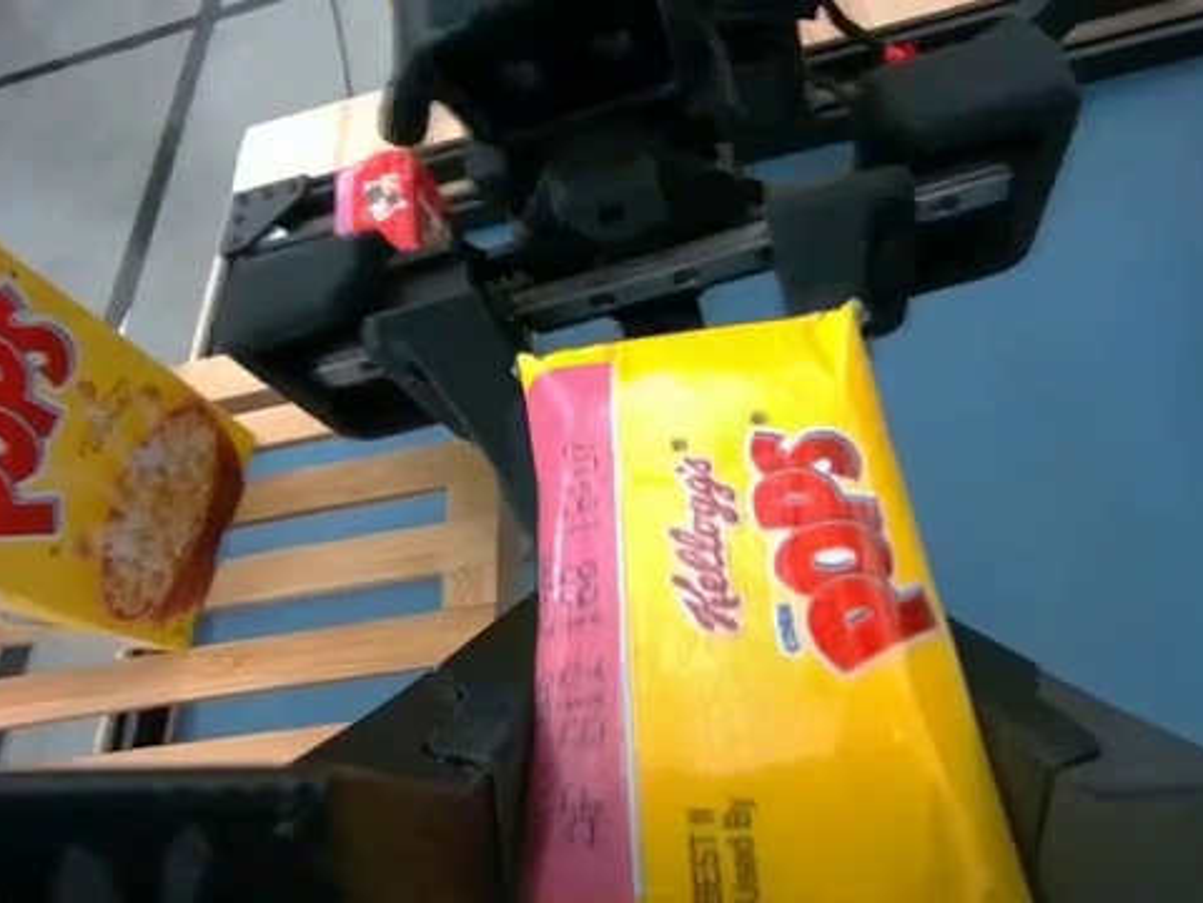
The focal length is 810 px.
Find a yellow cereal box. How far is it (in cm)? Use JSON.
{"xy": [765, 768], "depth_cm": 6.6}
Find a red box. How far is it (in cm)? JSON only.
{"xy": [387, 189], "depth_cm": 39.0}
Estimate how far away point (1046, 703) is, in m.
0.068
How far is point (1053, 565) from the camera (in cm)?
35.0
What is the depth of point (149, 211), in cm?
211.7
